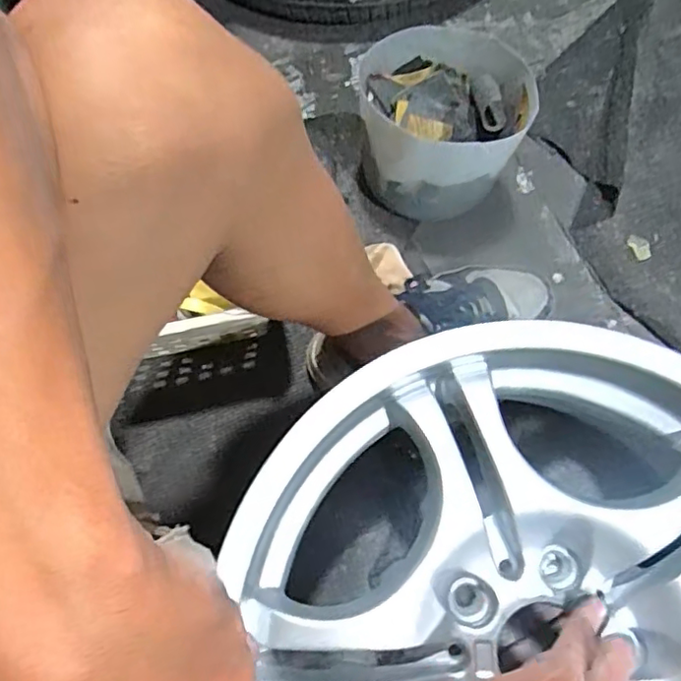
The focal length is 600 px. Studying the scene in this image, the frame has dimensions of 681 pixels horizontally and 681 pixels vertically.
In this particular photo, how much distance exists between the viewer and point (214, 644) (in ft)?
0.608

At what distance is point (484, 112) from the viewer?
60.0 cm

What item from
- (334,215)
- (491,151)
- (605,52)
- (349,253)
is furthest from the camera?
(605,52)

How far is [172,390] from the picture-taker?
2.182ft

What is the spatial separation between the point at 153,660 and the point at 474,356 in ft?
1.124

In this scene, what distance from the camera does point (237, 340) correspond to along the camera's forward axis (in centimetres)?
67.0

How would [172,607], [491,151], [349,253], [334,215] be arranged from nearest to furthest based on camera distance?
[172,607]
[334,215]
[349,253]
[491,151]

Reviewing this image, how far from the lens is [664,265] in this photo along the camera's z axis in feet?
2.213

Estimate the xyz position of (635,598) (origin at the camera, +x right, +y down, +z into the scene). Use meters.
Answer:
(0.209, 0.183, 0.424)

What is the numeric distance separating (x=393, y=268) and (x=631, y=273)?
0.269 meters

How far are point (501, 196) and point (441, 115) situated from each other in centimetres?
14.2

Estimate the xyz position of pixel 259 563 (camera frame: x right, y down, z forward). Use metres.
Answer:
(-0.058, 0.159, 0.429)

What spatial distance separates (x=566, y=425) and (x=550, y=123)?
0.365 metres

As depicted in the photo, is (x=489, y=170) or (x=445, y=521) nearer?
(x=445, y=521)

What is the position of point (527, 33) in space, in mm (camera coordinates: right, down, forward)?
(238, -389, 761)

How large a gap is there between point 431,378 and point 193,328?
22.2 cm

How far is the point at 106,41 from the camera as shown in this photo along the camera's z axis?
0.669ft

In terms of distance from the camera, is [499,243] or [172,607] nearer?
[172,607]

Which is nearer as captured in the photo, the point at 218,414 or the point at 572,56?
the point at 218,414

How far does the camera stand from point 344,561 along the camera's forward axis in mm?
598

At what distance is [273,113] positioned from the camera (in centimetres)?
25.5

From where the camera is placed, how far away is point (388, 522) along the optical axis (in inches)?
23.70

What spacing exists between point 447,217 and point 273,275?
387 mm
